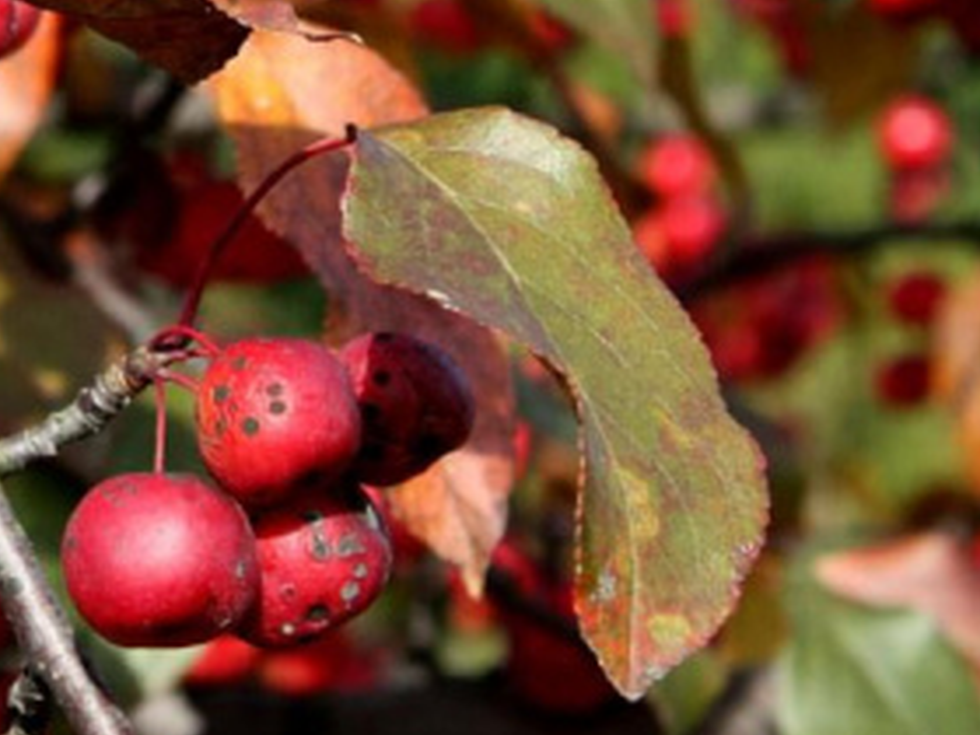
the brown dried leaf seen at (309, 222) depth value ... 287 millimeters
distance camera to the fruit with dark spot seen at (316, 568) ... 249 millimeters
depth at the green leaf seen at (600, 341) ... 238 millimeters
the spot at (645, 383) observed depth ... 238 millimeters
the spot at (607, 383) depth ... 235 millimeters
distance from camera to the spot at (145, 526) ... 242 millimeters
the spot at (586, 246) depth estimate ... 246 millimeters
